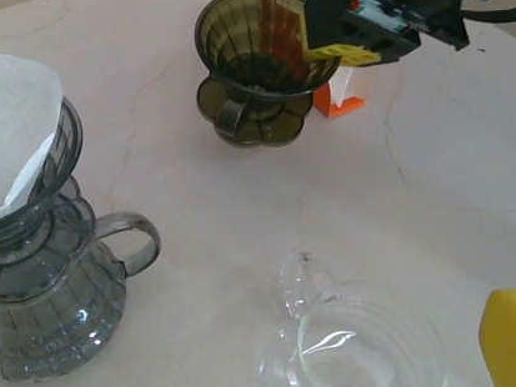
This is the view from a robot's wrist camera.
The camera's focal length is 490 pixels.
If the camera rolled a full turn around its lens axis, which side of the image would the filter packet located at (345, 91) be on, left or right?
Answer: Right.
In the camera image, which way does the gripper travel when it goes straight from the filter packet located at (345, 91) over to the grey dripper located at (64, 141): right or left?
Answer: Left.
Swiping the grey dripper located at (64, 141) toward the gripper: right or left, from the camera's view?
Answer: Right.
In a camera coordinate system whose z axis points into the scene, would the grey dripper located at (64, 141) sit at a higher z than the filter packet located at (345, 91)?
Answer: No.
